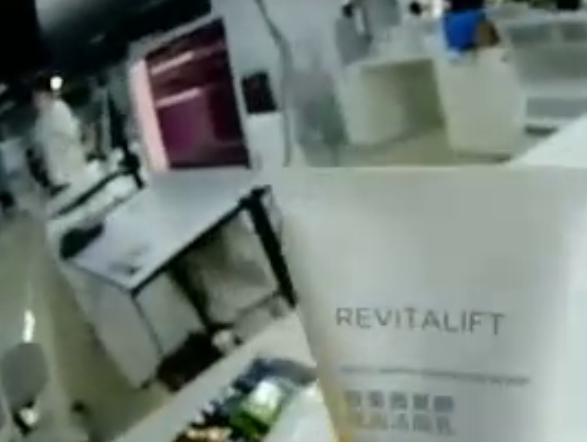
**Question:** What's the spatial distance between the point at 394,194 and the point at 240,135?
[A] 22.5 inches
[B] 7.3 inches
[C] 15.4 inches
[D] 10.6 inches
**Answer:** A

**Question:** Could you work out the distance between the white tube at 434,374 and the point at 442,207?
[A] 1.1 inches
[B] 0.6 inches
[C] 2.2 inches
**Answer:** A

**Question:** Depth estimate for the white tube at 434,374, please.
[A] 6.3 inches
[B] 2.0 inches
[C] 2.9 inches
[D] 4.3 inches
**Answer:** C

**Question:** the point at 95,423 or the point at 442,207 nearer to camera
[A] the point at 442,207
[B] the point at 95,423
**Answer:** A

